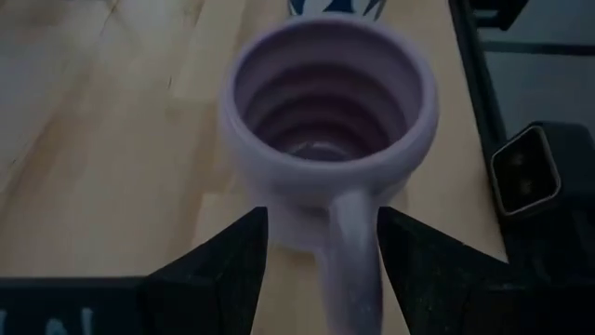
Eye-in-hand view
**Question:** With a forward move of 4 cm, do the fingertips end up beyond where they'd be level with the ribbed lavender mug at pixel (x=329, y=108)?
A) Yes B) No
**Answer:** B

**Question:** If the ribbed lavender mug at pixel (x=329, y=108) is the reference, is the handle at pixel (x=348, y=260) farther from the camera or closer?
A) farther B) closer
**Answer:** B

**Question:** As the frame is displayed, does the handle at pixel (x=348, y=260) sit down or up from the ribbed lavender mug at pixel (x=329, y=108)?
A) down B) up
**Answer:** A

